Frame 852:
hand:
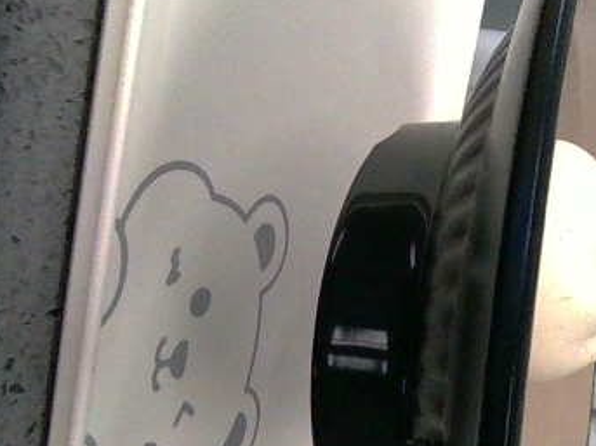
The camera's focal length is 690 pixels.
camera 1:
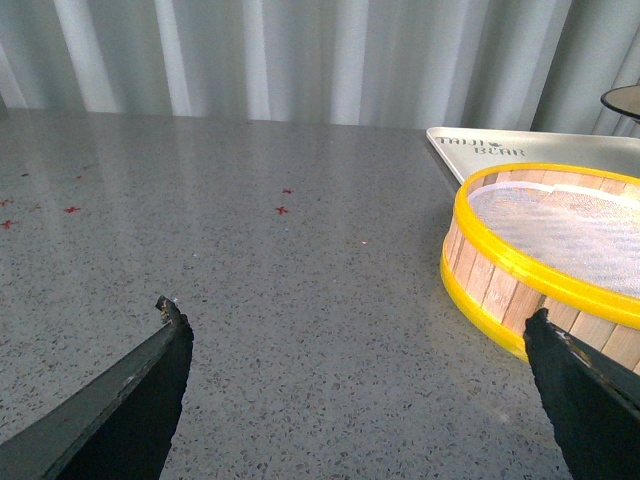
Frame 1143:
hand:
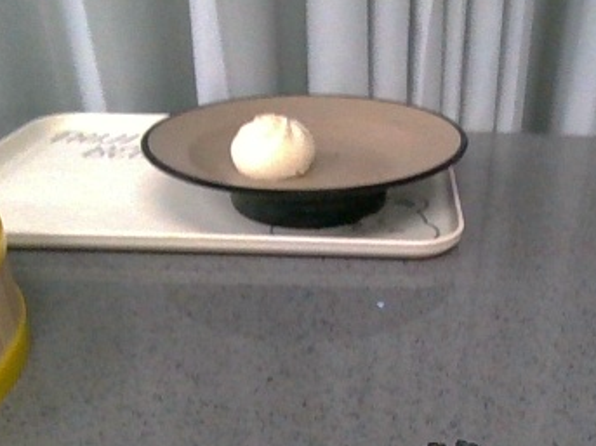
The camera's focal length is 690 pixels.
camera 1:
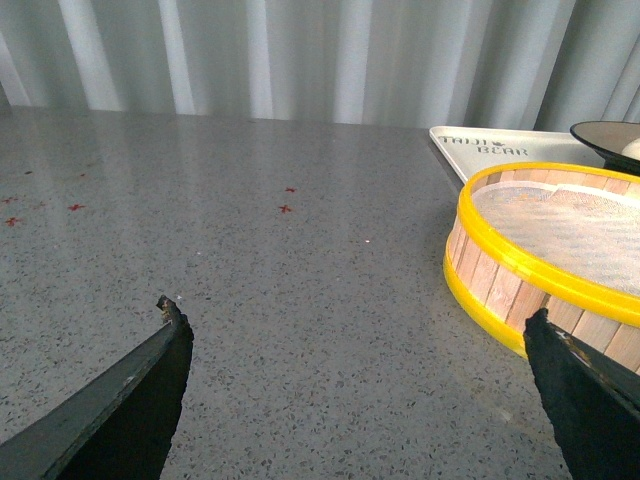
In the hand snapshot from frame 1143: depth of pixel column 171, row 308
~393mm
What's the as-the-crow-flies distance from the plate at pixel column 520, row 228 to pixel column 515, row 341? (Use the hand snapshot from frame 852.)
~12mm
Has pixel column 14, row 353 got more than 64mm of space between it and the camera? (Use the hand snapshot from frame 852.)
yes
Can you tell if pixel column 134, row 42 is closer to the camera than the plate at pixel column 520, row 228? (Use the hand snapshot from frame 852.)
no
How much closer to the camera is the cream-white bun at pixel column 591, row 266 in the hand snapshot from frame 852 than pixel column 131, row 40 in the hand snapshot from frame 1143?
588mm
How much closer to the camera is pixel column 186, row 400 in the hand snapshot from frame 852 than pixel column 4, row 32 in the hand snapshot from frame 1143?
560mm
